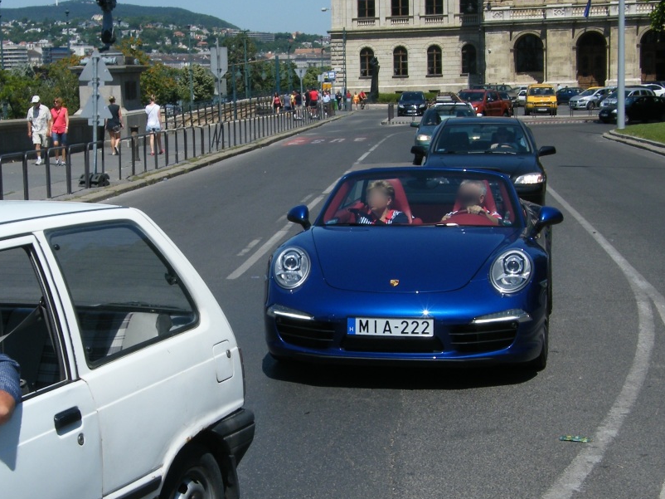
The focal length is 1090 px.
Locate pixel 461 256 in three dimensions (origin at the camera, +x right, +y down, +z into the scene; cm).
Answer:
(86, 5, 742)

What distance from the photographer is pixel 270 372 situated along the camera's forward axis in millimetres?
7597

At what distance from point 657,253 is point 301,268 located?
269 inches

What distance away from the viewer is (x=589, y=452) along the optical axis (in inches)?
229

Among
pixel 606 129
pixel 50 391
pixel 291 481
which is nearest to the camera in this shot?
pixel 50 391

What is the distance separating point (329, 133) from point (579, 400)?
4393cm

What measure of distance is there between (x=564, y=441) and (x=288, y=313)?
2.00 meters

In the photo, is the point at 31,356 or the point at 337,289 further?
the point at 337,289

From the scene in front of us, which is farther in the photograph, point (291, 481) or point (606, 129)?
point (606, 129)

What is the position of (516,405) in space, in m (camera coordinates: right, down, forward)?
(1.13, 0.95, 6.77)

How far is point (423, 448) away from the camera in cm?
588

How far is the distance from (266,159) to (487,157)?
16558 mm

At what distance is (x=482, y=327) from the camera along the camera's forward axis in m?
6.91

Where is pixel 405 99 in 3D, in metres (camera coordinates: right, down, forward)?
(4.65, -9.55, 69.95)

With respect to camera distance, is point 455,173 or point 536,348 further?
point 455,173

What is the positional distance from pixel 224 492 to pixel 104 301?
0.97 meters

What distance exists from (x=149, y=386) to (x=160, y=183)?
20886 mm

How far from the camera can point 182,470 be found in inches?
161

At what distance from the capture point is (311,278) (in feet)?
23.9

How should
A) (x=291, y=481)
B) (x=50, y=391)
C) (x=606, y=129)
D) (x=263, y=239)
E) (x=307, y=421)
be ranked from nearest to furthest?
1. (x=50, y=391)
2. (x=291, y=481)
3. (x=307, y=421)
4. (x=263, y=239)
5. (x=606, y=129)

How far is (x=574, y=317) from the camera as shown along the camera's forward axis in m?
9.35

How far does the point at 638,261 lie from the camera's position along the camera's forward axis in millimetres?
12404

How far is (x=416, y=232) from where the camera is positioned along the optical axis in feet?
26.1
